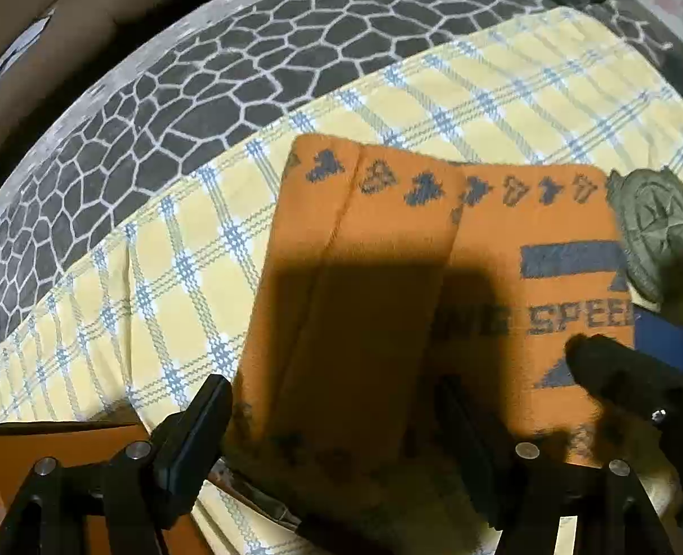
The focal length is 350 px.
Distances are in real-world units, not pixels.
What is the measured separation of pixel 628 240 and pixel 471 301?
0.092 meters

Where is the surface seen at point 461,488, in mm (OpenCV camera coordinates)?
(49, 85, 116)

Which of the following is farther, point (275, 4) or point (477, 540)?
point (275, 4)

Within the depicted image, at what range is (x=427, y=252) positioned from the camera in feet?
0.370

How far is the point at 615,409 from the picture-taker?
0.090 metres

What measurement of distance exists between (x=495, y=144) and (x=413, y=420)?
132mm

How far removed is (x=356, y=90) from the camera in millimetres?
171

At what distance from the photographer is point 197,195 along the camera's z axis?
0.170m

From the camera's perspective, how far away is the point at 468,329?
11.7cm

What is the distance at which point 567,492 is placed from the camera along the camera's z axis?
0.184 feet

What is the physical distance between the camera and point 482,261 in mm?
123

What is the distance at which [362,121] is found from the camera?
165 mm

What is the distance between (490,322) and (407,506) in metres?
0.081

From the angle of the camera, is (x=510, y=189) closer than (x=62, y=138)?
Yes

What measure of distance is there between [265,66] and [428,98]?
10.7 centimetres

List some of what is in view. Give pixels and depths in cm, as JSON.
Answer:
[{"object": "yellow plaid cloth", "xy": [503, 95], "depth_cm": 15.7}]

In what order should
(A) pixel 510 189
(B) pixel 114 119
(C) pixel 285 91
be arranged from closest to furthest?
(A) pixel 510 189 < (C) pixel 285 91 < (B) pixel 114 119

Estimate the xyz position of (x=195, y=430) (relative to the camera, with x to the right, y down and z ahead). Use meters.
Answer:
(-0.039, 0.041, 0.081)
